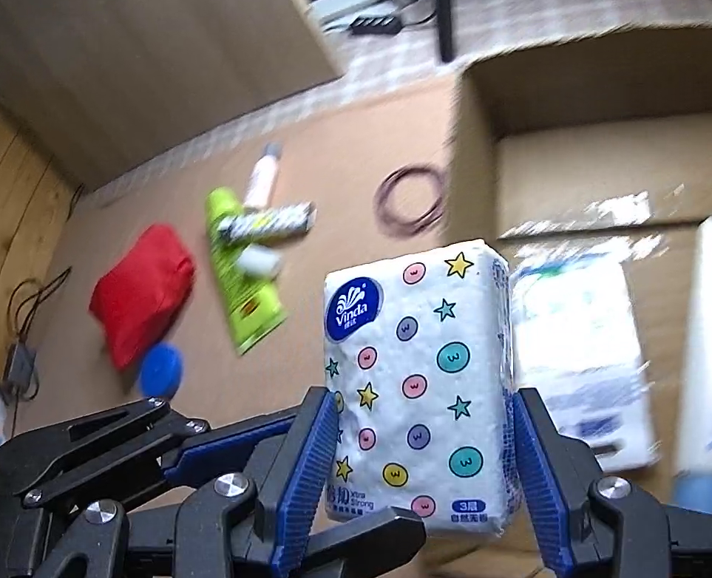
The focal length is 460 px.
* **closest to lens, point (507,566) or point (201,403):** Point (507,566)
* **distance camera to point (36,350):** 60 cm
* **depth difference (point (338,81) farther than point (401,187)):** 11 cm
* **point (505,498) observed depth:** 9 cm
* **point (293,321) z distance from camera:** 31 cm
